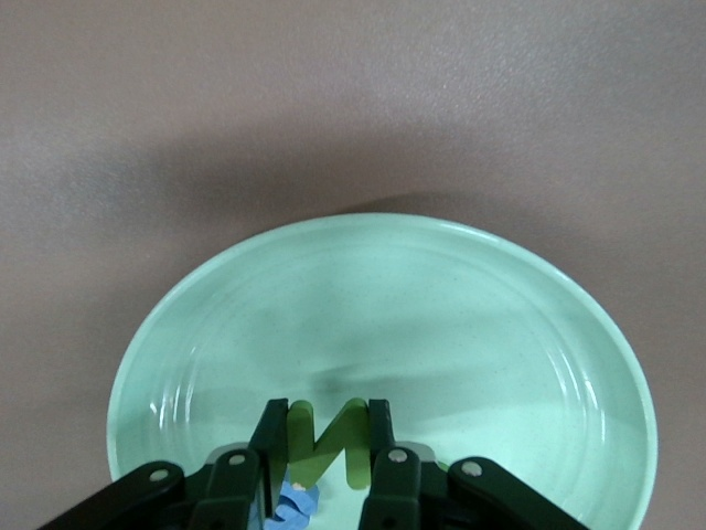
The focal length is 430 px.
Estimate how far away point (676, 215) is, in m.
0.15
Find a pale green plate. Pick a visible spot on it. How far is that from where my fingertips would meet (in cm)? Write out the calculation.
Where the fingertips would meet: pixel (327, 422), depth: about 16.4 cm
Pale green plate: pixel (435, 317), depth: about 15.8 cm
Ahead = object depth - fingertip depth = 15.8 - 16.4 = -0.6 cm
Right of the fingertips: about 4.0 cm
Down from the fingertips: about -4.1 cm
Straight-line distance = sqrt(ahead^2 + right^2 + down^2) = sqrt((-0.6)^2 + 4.0^2 + (-4.1)^2) = 5.8 cm
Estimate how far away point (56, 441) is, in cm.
19.1
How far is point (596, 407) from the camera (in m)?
0.15
